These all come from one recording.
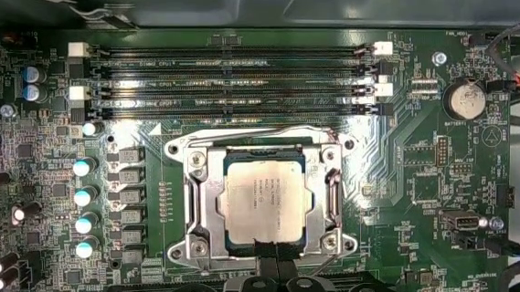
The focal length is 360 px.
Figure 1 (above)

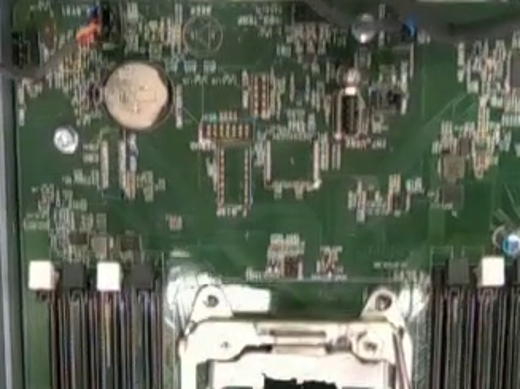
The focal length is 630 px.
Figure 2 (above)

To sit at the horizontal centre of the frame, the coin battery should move right.
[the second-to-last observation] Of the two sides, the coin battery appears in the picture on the right.
